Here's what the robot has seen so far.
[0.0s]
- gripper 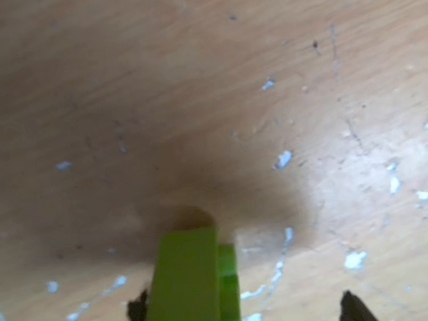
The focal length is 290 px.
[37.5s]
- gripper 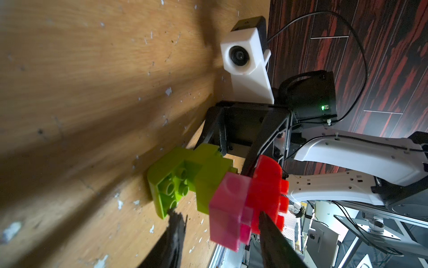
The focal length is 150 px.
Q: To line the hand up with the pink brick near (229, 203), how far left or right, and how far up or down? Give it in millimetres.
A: Right by 6 millimetres, up by 13 millimetres.
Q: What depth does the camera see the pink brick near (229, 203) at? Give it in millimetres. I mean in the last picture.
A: Approximately 90 millimetres.
